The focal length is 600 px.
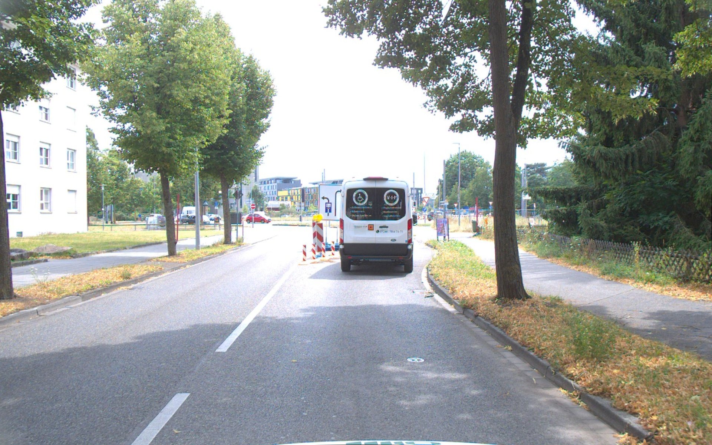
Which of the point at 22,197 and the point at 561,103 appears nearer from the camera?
the point at 561,103

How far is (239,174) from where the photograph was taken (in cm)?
3002

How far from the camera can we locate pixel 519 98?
9763 mm

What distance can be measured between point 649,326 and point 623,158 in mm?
13674

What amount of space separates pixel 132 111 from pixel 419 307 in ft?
42.2

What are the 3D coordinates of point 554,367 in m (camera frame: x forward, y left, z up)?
(5.99, -1.93, -1.42)

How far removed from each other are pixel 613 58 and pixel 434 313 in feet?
14.9

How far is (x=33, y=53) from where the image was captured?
9.24 m

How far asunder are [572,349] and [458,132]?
20.1ft

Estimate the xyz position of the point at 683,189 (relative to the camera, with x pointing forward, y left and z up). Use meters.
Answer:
(20.28, -10.88, 0.96)

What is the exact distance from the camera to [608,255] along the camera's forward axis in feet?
49.2

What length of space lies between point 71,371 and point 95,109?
14.8 metres

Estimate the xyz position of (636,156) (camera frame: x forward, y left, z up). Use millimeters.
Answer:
(20096, -9235, 2005)

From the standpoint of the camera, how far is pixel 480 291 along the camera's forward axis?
35.1ft

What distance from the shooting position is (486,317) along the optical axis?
8670mm

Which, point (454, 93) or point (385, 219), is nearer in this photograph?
point (454, 93)

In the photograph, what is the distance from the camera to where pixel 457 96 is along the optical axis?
11127 millimetres

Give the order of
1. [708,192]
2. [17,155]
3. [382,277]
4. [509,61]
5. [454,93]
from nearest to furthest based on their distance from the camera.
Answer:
[509,61] < [454,93] < [382,277] < [708,192] < [17,155]

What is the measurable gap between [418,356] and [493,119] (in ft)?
19.3

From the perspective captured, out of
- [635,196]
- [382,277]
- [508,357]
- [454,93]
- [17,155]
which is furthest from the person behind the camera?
[17,155]

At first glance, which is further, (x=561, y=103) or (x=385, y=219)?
(x=385, y=219)

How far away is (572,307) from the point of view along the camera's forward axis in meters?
8.60

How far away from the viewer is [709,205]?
21.9 m
